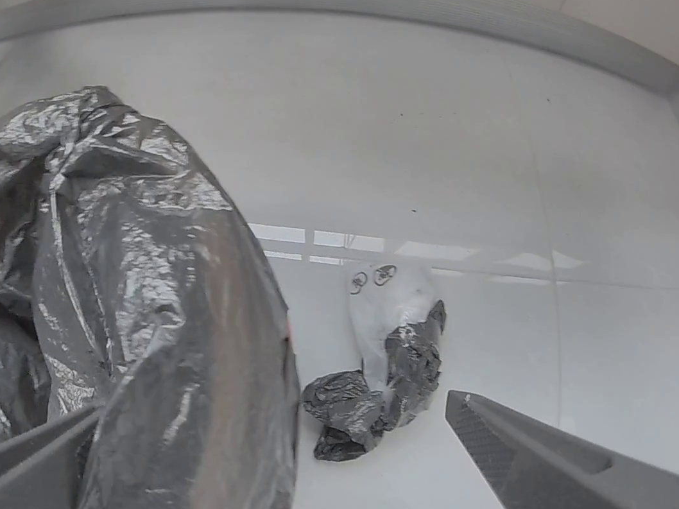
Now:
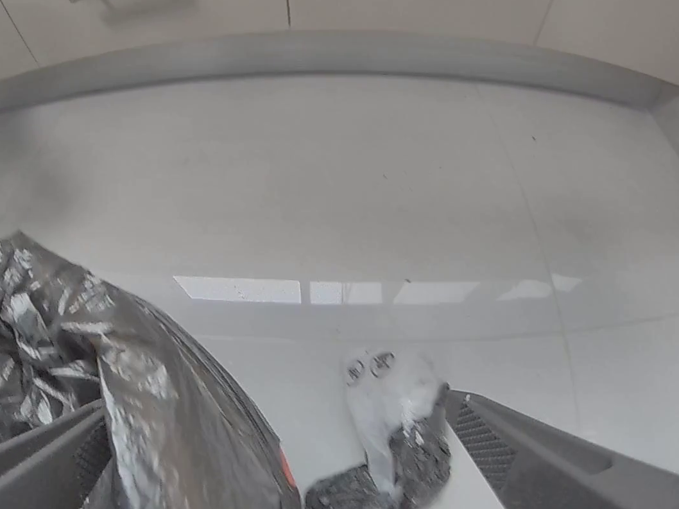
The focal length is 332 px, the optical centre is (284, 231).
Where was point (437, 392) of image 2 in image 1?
[433, 305]
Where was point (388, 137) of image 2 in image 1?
[409, 79]
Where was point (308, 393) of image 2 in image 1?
[312, 301]
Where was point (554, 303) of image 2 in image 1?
[549, 252]
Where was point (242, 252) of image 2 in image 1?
[261, 170]
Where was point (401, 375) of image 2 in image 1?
[401, 284]
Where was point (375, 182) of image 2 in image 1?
[392, 119]
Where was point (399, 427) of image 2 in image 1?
[395, 329]
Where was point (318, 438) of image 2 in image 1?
[318, 346]
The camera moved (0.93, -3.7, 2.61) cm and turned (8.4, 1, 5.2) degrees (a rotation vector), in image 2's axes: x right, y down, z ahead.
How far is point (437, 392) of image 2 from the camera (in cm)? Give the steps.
In image 1: (433, 305)
Lens distortion: too large to triangulate
Depth by eye ~ 23.0 cm
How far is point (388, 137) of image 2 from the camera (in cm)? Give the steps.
In image 1: (409, 79)
Lens distortion: too large to triangulate
Depth by eye ~ 46.8 cm
